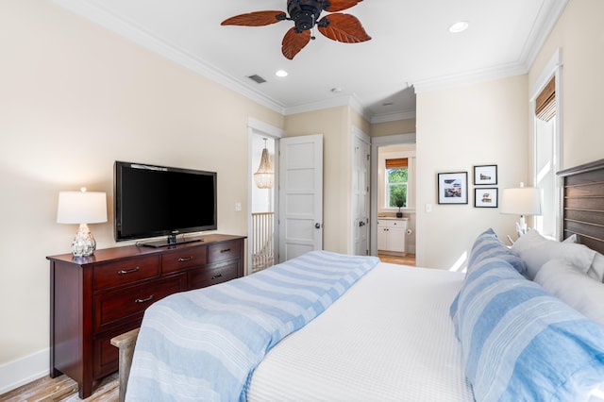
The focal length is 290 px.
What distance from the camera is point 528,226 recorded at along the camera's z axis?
3170mm

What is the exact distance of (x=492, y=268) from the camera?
128 cm

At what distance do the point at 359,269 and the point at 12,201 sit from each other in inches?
96.2

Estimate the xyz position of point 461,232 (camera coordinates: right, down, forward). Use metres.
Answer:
(1.98, 0.39, 3.55)

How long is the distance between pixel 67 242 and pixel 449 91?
168 inches

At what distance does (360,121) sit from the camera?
4781 mm

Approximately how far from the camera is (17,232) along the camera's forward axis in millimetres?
1955

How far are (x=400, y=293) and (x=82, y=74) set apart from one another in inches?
114

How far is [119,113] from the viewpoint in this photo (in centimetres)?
254

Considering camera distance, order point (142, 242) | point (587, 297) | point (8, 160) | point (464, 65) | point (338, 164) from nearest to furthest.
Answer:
point (587, 297), point (8, 160), point (142, 242), point (464, 65), point (338, 164)

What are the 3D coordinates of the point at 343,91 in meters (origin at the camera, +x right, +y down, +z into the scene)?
(0.59, -1.55, 4.05)

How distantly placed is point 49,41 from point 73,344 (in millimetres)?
2167

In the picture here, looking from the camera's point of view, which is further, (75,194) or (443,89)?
(443,89)

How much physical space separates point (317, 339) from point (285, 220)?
136 inches

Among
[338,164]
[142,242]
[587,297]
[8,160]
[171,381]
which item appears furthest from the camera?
[338,164]

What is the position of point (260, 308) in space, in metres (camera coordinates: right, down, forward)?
(-0.19, 0.51, 1.36)

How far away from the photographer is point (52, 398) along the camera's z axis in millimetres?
1837

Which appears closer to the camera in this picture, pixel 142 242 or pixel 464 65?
pixel 142 242

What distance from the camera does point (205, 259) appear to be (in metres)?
2.72

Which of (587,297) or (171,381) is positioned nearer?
(587,297)

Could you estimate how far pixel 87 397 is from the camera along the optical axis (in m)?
1.84

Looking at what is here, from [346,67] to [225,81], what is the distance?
1.50m

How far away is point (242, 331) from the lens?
1.13 m
